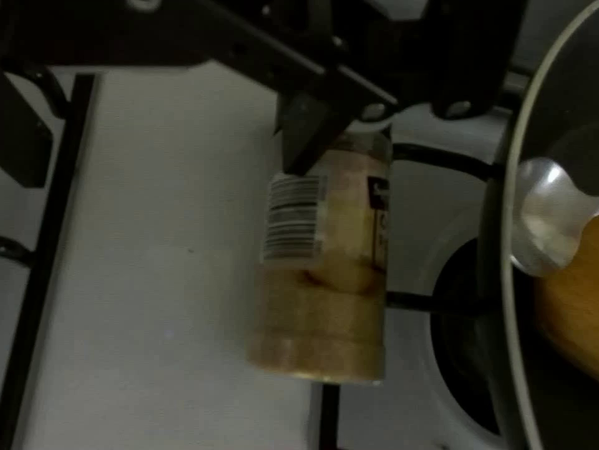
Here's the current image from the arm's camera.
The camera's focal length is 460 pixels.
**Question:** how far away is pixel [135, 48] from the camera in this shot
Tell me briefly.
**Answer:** The distance from the camera to pixel [135, 48] is 8.8 cm.

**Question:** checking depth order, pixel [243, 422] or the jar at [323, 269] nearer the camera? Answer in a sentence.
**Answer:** Between pixel [243, 422] and the jar at [323, 269], the one more in the foreground is the jar at [323, 269].

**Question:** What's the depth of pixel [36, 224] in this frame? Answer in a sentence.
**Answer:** The estimated depth of pixel [36, 224] from the camera is 16.4 cm.

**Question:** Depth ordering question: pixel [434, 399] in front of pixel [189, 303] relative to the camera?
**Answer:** No

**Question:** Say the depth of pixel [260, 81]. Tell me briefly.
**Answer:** Pixel [260, 81] lies at roughly 9.1 cm from the camera.

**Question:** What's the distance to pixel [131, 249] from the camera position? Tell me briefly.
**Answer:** Pixel [131, 249] has a depth from the camera of 17.0 cm.

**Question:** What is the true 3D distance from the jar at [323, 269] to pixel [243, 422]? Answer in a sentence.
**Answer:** Taking depth into account, the jar at [323, 269] and pixel [243, 422] are 7.4 cm apart.

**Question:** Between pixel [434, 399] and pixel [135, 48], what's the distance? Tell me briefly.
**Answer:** The distance separating pixel [434, 399] and pixel [135, 48] is roughly 18.8 cm.

